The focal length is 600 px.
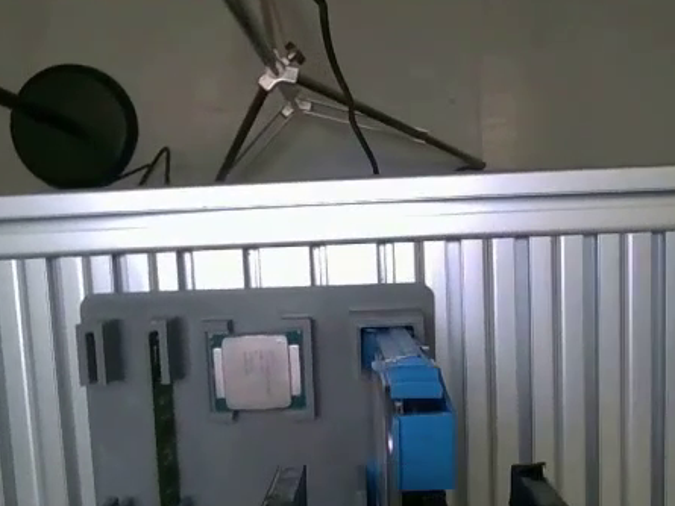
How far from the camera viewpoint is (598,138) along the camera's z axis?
3.831 feet

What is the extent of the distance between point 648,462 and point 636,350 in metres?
0.068

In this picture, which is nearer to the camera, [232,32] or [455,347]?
[455,347]

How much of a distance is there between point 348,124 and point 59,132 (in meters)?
0.549

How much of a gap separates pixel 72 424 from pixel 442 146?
3.065 feet

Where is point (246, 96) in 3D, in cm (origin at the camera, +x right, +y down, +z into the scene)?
(-17.7, -30.6, 121.6)

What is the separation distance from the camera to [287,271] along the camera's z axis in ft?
1.190

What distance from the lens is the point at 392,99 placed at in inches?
47.28

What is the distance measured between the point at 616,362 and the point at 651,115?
984 millimetres

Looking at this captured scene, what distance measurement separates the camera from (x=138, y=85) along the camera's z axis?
4.034 feet

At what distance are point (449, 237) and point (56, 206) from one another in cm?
23.8

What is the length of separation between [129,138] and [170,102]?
109 mm

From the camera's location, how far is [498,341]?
35.5 centimetres

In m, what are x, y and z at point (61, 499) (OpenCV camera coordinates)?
(-0.168, 0.150, 0.357)

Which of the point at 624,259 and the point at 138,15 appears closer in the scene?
the point at 624,259

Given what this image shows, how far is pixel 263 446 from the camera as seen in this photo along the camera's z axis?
0.343 meters

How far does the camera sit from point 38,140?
1180mm

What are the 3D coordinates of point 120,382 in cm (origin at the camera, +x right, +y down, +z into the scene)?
(-12.6, 7.5, 34.8)

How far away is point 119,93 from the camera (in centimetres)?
119.8

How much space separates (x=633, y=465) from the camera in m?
0.345

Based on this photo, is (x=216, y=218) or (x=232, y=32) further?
(x=232, y=32)
